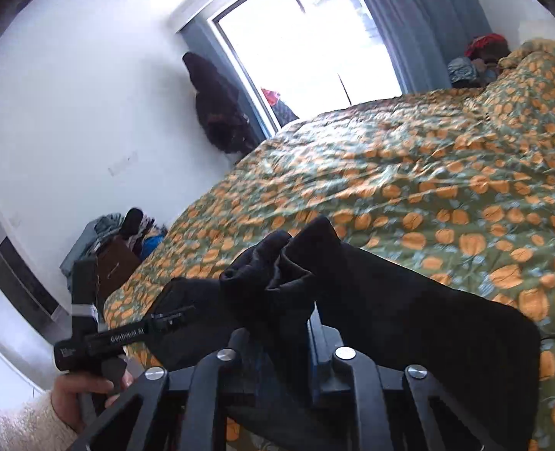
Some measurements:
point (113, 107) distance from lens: 1.68 m.
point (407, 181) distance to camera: 0.45 m.
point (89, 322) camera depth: 0.16 m.
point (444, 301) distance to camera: 0.21 m.
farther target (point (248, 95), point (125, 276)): Point (248, 95).
